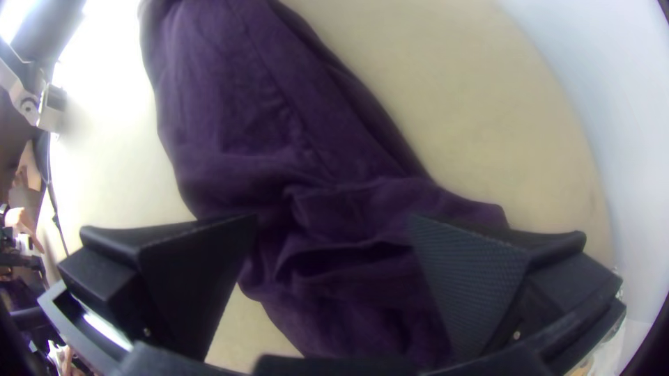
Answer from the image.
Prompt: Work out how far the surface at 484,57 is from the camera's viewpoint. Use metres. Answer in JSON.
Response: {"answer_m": 0.201}

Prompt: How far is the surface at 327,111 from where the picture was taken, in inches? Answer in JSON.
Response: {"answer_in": 6.8}

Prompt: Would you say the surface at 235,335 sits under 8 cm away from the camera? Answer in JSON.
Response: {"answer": false}

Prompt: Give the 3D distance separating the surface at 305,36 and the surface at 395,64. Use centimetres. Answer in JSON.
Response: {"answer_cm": 8.4}

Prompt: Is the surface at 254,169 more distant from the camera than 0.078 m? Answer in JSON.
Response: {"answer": true}

